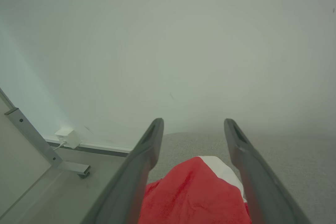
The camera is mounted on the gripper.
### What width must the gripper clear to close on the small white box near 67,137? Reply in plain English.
The width of the small white box near 67,137 is 0.091 m.

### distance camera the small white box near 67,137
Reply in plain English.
From the lens, the small white box near 67,137 is about 0.680 m away.

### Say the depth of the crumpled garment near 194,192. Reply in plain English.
The depth at the crumpled garment near 194,192 is 0.206 m.

